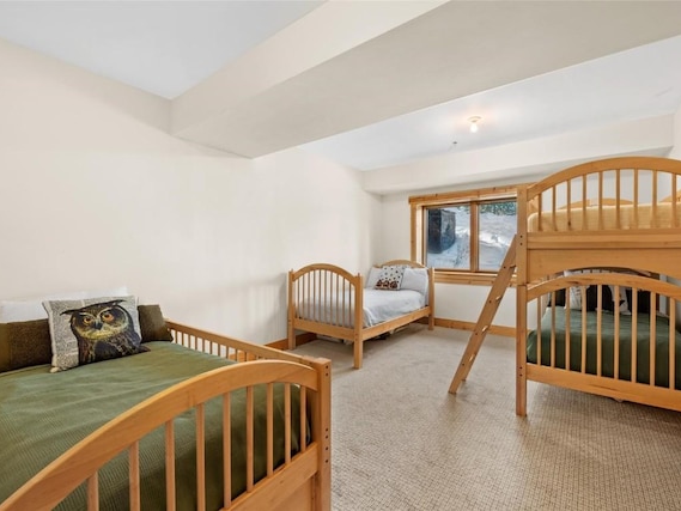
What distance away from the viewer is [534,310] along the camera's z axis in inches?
146

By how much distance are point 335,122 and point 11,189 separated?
6.48ft

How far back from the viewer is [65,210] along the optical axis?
2137 millimetres

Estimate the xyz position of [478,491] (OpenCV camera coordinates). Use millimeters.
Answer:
(612, 1044, 1436)

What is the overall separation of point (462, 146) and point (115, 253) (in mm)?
3419

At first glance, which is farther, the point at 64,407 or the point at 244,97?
the point at 244,97

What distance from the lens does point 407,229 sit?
4.85 m

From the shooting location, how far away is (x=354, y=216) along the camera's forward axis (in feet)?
15.2

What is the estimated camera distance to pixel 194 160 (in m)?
2.78

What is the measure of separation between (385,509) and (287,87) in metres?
2.13

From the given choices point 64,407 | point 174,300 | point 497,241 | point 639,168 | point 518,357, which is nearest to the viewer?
point 64,407

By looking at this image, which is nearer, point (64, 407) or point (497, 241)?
point (64, 407)

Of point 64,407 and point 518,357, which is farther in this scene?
point 518,357

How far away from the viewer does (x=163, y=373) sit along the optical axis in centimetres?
153

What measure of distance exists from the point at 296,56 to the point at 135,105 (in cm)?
145

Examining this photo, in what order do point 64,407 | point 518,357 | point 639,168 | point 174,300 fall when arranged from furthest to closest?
point 174,300 → point 518,357 → point 639,168 → point 64,407

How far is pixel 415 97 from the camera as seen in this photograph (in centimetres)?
197

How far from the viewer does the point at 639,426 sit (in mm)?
1893

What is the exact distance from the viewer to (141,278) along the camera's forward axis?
248cm

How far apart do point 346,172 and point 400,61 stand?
2.89 meters

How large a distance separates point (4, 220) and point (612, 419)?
3.78 metres

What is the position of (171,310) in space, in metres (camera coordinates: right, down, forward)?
(-1.33, 0.44, 2.65)

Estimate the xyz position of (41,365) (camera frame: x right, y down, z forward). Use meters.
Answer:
(-1.49, 0.55, 1.70)
